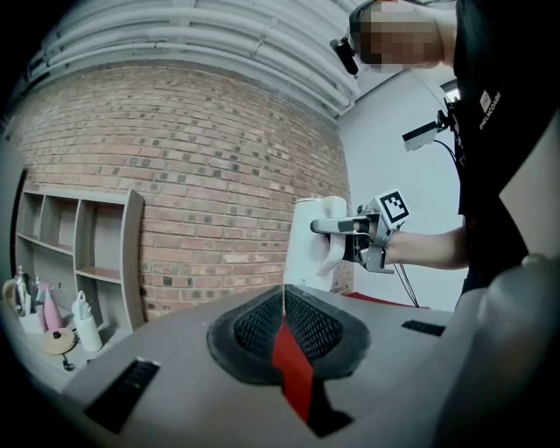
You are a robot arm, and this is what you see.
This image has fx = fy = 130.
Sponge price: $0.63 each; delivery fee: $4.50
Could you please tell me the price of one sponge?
One sponge costs $0.63.
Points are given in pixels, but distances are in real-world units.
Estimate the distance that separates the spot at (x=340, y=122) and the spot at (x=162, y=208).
73.8 inches
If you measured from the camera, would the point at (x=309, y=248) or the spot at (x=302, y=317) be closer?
the spot at (x=302, y=317)
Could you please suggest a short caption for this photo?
Gripper demonstration in a workshop room
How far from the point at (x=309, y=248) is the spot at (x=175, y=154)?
28.8 inches
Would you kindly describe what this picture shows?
A fisheye view from a gripper shows a person in dark clothing at a table, with a brick wall and other furnishings in the room.
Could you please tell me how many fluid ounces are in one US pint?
There are 16 US fluid ounces in one US pint.
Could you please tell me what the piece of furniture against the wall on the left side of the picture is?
It is a light grey shelf unit with open compartments.
